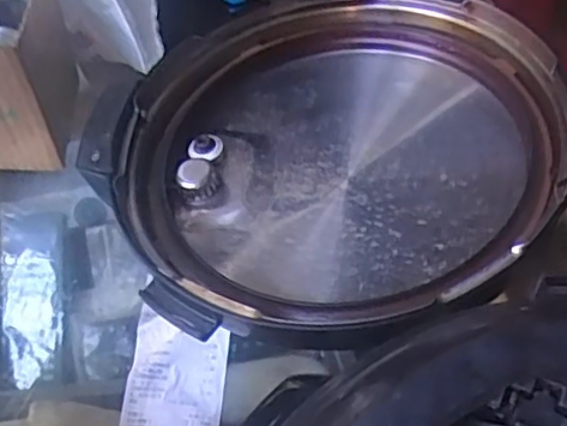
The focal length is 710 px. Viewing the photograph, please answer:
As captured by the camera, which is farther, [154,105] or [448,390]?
[154,105]

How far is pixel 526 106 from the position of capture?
1.388 ft

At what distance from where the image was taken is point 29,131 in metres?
0.459

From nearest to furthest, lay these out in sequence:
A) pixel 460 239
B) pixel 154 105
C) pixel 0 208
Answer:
pixel 460 239 → pixel 154 105 → pixel 0 208

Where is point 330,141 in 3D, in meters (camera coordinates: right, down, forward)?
(0.031, -0.047, 0.466)

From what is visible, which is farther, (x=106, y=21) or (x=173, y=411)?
(x=106, y=21)

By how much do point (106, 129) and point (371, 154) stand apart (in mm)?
163

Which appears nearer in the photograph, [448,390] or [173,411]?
[448,390]

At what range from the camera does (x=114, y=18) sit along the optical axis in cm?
45.8

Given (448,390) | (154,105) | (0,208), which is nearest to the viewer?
(448,390)

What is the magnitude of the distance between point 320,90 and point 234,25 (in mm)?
73

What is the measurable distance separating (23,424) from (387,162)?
0.937 ft

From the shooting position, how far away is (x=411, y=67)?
1.610ft

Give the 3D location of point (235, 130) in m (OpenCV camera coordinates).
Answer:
(-0.032, -0.055, 0.482)

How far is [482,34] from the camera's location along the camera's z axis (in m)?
0.459

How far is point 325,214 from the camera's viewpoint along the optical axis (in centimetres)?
43.1

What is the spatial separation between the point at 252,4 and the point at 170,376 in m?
0.248

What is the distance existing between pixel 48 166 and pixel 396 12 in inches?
10.21

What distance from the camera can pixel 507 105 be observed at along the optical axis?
0.433m

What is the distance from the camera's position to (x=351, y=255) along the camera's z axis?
0.405 metres

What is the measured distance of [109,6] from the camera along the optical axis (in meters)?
0.454

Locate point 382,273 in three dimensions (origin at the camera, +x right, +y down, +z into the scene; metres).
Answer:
(0.056, 0.033, 0.391)

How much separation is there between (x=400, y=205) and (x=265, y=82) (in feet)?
0.472
